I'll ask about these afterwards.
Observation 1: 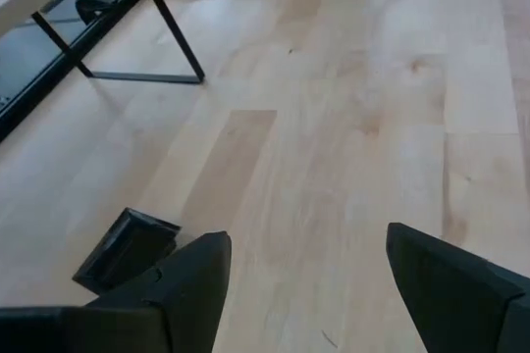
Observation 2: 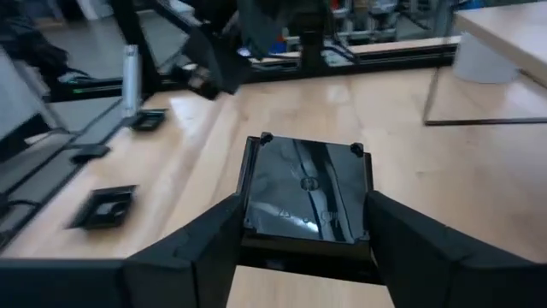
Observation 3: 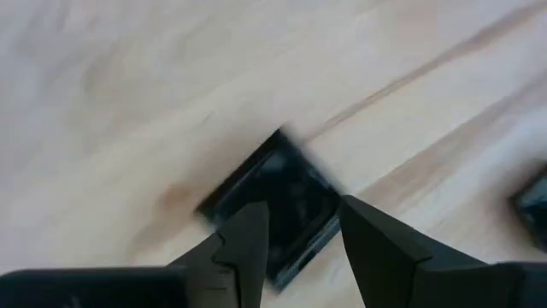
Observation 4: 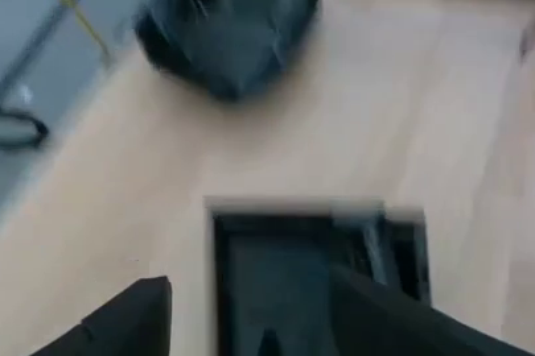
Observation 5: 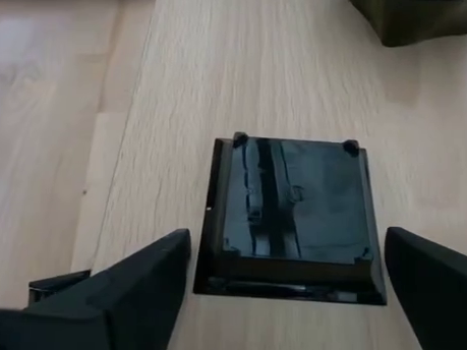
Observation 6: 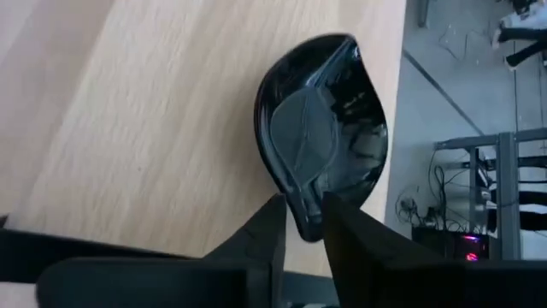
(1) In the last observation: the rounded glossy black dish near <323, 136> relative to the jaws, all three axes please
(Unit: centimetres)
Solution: Right: 1.3cm; up: 1.8cm; forward: 3.2cm.
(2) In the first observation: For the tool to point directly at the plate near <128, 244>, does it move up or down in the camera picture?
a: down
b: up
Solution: a
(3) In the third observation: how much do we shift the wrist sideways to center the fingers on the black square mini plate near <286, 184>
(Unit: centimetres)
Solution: Left: 0.5cm.
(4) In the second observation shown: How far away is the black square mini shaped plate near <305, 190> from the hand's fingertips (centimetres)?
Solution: 0.5cm.
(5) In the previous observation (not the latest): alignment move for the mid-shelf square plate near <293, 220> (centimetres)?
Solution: Right: 0.2cm; up: 0.9cm.
